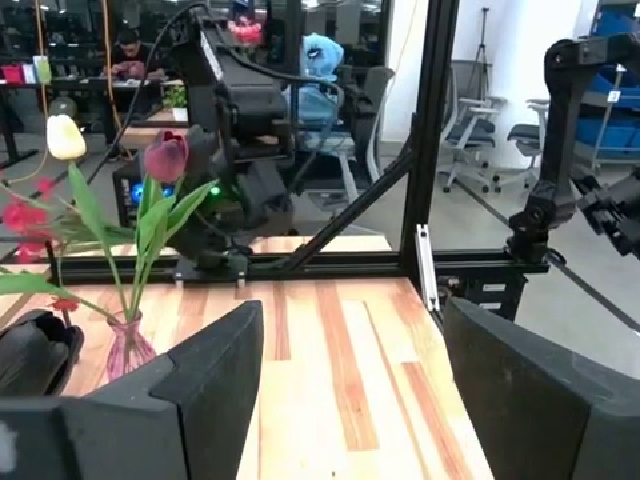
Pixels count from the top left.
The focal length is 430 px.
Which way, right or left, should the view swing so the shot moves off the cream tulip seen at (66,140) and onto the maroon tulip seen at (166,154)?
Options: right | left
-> right
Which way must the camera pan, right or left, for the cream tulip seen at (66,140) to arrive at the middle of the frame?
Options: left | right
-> left
